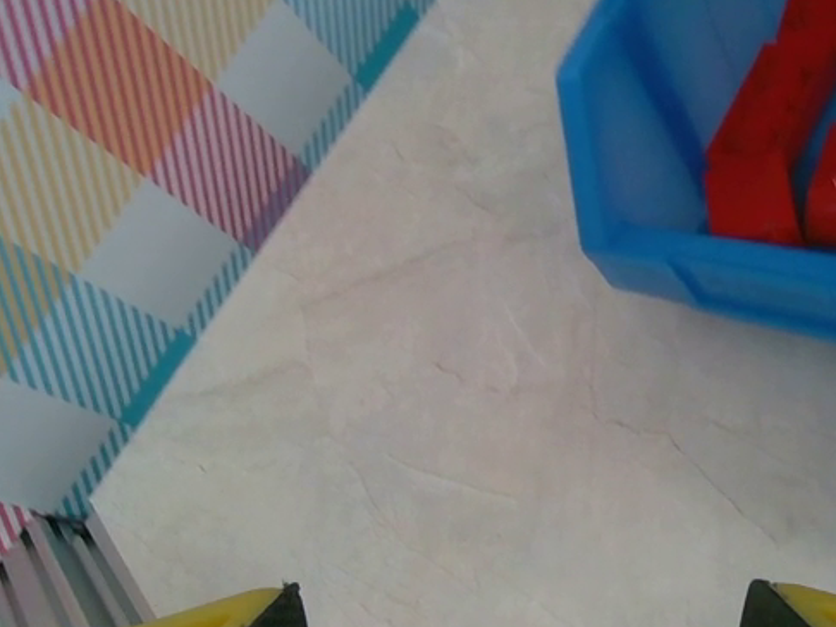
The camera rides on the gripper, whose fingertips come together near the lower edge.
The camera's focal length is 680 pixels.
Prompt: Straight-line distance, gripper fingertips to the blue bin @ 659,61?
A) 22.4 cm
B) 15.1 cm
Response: A

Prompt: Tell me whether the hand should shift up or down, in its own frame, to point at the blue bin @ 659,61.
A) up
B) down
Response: A

